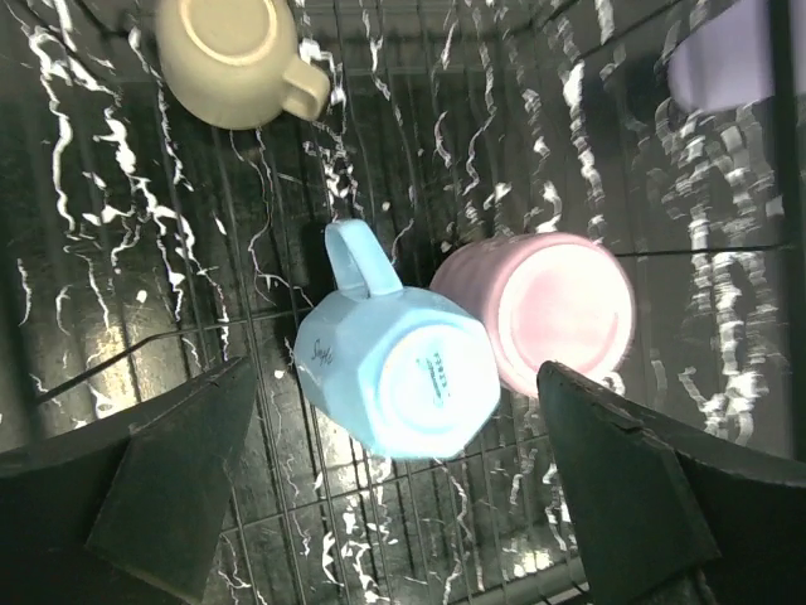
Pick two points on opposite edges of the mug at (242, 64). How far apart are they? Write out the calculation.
Real size ≈ 6.8 cm
Edge pixels: (161, 64), (310, 64)
Size in the image = 310 - 161 = 149 px
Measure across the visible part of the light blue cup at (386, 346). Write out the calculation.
Real size ≈ 6.9 cm
Edge pixels: (327, 415), (433, 293)
Size in the image = √((433 - 327)² + (415 - 293)²) = 162 px
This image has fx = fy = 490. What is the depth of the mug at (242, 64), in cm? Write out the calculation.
Distance from the camera = focal length · real size / size in the image = 490 · 6.8 / 149 = 22.4 cm
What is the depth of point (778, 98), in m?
0.414
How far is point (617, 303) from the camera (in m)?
0.244
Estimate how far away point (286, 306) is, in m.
0.303
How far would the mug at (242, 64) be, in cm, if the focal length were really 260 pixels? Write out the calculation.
Distance from the camera = focal length · real size / size in the image = 260 · 6.8 / 149 = 11.9 cm
